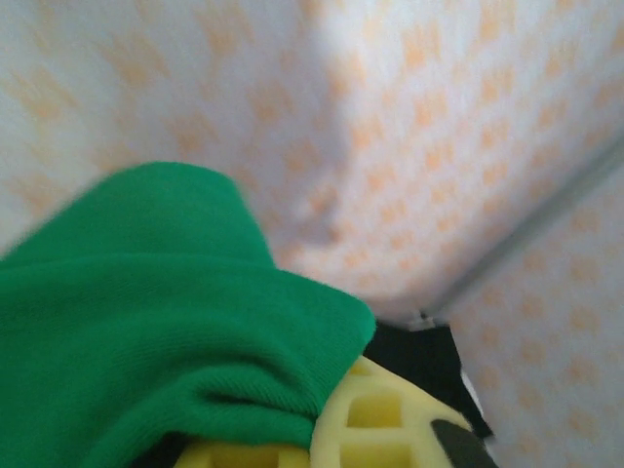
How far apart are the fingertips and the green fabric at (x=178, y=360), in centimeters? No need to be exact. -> That's about 4 cm.
